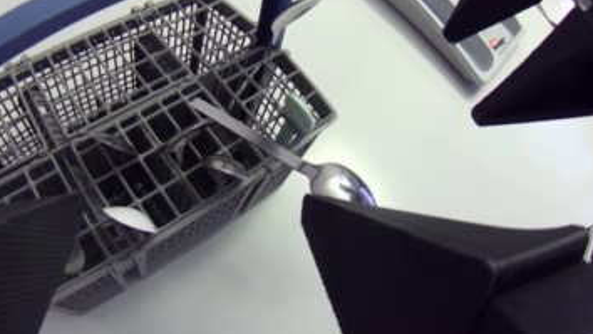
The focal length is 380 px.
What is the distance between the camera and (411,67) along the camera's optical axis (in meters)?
0.482

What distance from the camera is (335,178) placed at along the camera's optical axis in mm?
195

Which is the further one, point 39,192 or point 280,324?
point 280,324

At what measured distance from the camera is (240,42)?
0.259 metres

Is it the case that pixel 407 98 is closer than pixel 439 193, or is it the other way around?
pixel 439 193

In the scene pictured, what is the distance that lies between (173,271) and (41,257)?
0.226 meters

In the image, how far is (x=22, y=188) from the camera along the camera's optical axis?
0.531ft

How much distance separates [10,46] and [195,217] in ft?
0.408

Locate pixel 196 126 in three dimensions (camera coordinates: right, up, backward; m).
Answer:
(-0.057, 0.023, -0.211)

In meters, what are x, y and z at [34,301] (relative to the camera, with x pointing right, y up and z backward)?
(-0.056, -0.034, -0.068)

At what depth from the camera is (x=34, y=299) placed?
68 millimetres

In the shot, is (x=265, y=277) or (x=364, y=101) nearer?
(x=265, y=277)

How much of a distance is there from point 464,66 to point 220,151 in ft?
1.355

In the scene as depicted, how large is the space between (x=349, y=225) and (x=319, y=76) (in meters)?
0.351

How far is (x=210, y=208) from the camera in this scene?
20.0 cm

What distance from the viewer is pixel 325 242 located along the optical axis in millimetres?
103

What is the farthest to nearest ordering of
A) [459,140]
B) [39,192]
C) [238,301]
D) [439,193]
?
1. [459,140]
2. [439,193]
3. [238,301]
4. [39,192]

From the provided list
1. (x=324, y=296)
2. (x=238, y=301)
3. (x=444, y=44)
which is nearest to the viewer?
(x=238, y=301)

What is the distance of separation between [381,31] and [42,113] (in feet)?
1.449

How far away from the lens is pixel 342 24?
18.85 inches

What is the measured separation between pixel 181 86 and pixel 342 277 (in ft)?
0.549

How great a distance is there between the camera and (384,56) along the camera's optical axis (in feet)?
1.560

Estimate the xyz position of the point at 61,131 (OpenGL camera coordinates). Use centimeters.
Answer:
(-13.2, 1.7, -18.4)
